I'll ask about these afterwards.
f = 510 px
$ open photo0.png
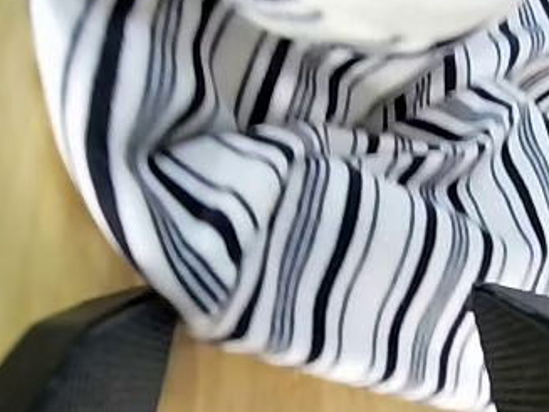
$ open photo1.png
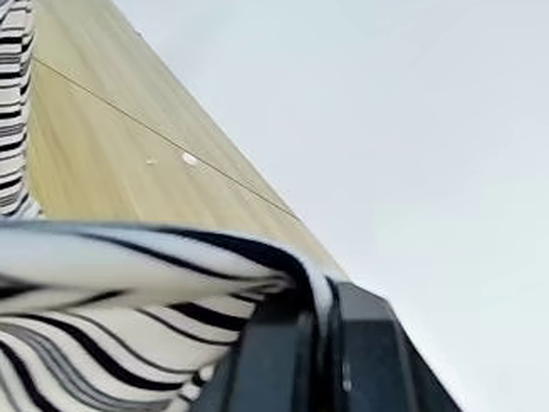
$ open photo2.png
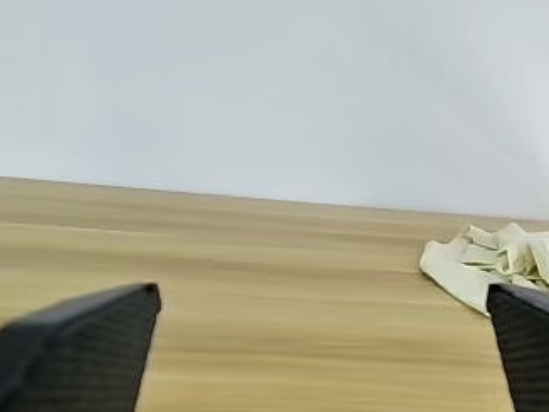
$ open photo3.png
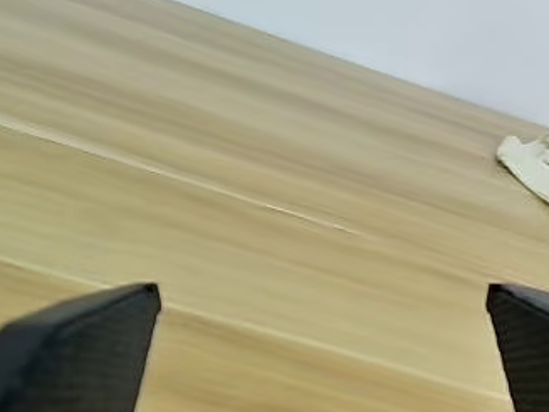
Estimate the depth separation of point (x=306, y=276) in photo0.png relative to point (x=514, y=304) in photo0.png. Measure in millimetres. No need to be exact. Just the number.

26

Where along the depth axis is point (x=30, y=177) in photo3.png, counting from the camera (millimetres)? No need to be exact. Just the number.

296

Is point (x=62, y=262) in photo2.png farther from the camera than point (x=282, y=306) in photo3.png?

yes

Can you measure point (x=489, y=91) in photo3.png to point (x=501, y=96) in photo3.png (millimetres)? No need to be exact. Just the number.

18

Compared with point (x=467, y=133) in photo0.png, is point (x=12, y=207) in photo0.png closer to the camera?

yes

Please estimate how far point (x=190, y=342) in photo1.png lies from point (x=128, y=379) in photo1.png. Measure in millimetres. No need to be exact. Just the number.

16

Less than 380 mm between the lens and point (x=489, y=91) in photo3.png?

no

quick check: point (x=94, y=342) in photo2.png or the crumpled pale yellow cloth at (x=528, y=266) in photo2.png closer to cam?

point (x=94, y=342) in photo2.png

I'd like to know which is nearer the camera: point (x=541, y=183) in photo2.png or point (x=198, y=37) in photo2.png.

point (x=198, y=37) in photo2.png

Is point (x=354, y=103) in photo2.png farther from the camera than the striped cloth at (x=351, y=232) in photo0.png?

yes

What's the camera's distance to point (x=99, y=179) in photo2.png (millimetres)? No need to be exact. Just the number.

689

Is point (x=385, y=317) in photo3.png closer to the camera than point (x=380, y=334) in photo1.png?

no

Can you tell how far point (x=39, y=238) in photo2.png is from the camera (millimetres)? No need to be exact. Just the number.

510

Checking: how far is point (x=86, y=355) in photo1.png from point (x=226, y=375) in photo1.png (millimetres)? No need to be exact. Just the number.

39

